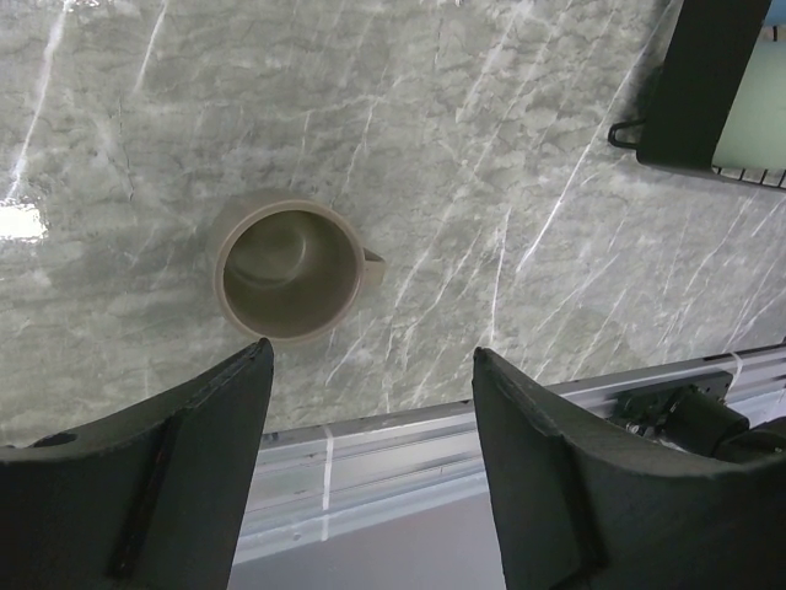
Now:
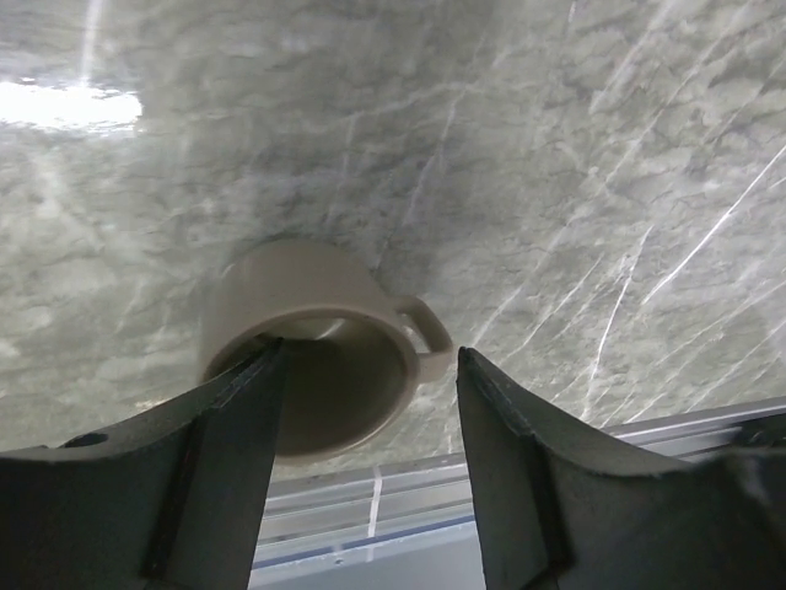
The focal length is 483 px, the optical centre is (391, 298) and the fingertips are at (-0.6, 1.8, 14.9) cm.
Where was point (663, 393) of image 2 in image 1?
[549, 359]
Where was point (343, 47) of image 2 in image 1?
[302, 67]
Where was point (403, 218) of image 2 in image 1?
[342, 187]
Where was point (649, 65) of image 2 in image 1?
[487, 94]
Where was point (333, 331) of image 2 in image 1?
[300, 273]
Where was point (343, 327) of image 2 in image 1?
[307, 271]
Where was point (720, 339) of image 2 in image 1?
[580, 309]
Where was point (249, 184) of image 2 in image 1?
[239, 154]
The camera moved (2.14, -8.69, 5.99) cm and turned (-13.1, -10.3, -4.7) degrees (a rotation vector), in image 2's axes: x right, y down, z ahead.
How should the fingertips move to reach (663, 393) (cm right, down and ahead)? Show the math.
Same point in image 1: (549, 359)
Lens distortion: small
With the camera's turn undone = (549, 359) rotated by (13.1, 10.3, 4.7) degrees = (650, 266)
Disparity in y = 266 - 393 = -127 px
Pixels from centre = 266 - 298 = -32 px
Depth = (focal length * move down - pixels from centre * move ahead) / disparity = (483 * (-8.69) - (-32) * 5.99) / (-127) = (-4197.27 - (-191.68)) / (-127) = -4005.59 / (-127) = 31.5 cm
Right of the camera: about 18.0 cm
Down from the camera: about 6.3 cm
Offset = (right, down, depth) - fingertips = (18.0, 6.3, 31.5) - (-0.6, 1.8, 14.9) = (18.6, 4.5, 16.6) cm
Would closing now pinch that exact spot? no
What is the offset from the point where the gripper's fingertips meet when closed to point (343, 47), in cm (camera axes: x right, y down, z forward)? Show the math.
Same point in image 1: (302, 67)
Lens distortion: small
With the camera's turn undone = (302, 67) rotated by (13.1, 10.3, 4.7) degrees = (410, -88)
Disparity in y = -88 - 47 = -135 px
Pixels from centre = -88 - 298 = -386 px
Depth = (focal length * move down - pixels from centre * move ahead) / disparity = (483 * (-8.69) - (-386) * 5.99) / (-135) = (-4197.27 - (-2312.14)) / (-135) = -1885.13 / (-135) = 14.0 cm
Right of the camera = (x - centre x) * depth / focal length = (343 - 391) * 14.0 / 483 = -1.4 cm
Down from the camera = (y - centre y) * depth / focal length = (47 - 298) * 14.0 / 483 = -7.3 cm
Offset = (right, down, depth) - fingertips = (-1.4, -7.3, 14.0) - (-0.6, 1.8, 14.9) = (-0.8, -9.1, -0.9) cm
Would closing now pinch that exact spot? no
